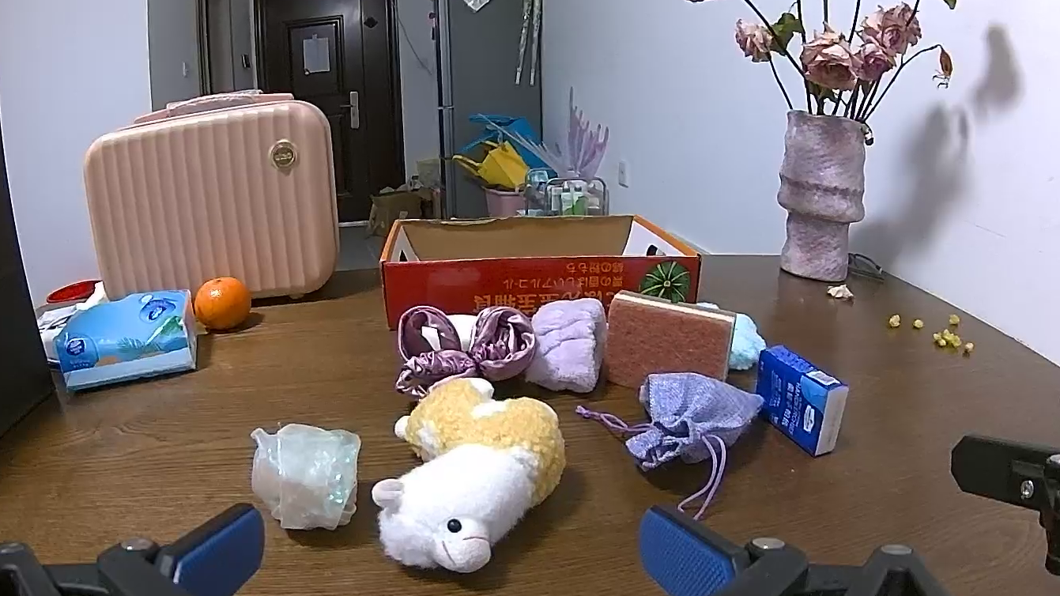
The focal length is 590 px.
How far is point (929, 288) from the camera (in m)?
0.718
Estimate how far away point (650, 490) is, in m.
0.348
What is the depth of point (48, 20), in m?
2.099
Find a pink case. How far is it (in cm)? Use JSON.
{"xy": [221, 186], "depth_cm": 62.8}
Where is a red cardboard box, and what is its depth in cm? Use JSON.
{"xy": [525, 264], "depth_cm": 57.6}
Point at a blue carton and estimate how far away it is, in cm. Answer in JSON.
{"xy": [805, 400], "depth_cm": 36.1}
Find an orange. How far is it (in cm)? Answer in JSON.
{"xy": [221, 303], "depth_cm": 60.9}
